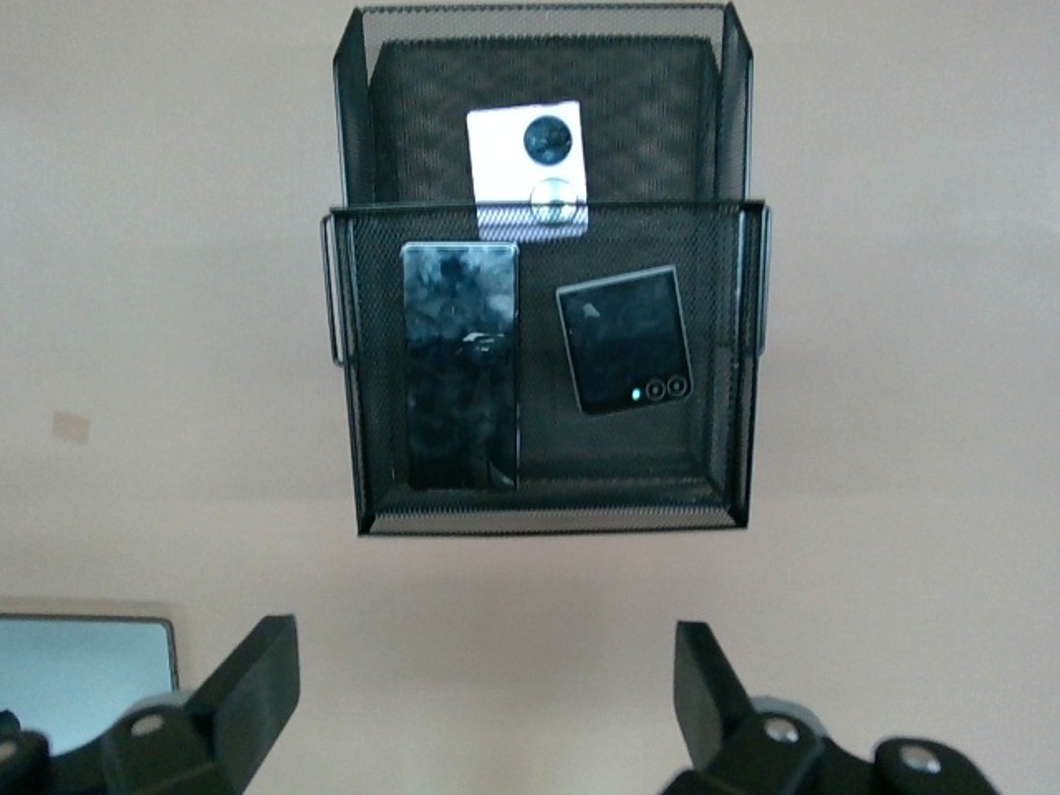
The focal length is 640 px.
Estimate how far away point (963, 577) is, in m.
0.58
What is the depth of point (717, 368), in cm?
45.8
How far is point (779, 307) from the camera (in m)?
0.53
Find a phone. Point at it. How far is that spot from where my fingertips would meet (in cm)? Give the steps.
Where the fingertips would meet: at (492, 633), depth ≈ 16.4 cm
Phone: at (461, 298), depth ≈ 41.8 cm
Forward = object depth - fingertip depth = 41.8 - 16.4 = 25.4 cm
Right of the fingertips ≈ -3.7 cm
Down from the fingertips ≈ -12.6 cm
Straight-line distance = √(forward² + right² + down²) = √(25.4² + (-3.7)² + (-12.6)²) = 28.6 cm
